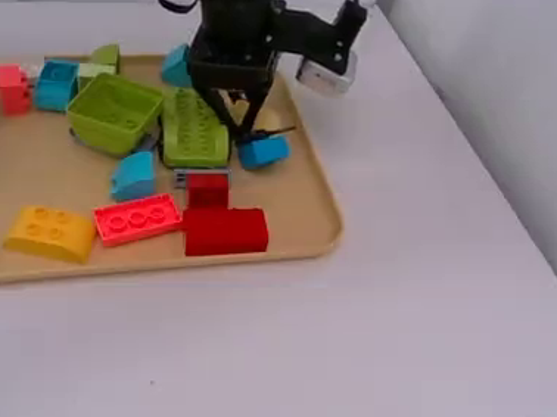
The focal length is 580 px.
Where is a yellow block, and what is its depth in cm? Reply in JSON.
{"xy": [53, 233], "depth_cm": 41.8}
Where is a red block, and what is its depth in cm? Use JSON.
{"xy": [214, 232], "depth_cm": 44.1}
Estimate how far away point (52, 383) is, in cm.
37.2
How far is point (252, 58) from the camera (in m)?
0.45
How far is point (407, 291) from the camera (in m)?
0.46
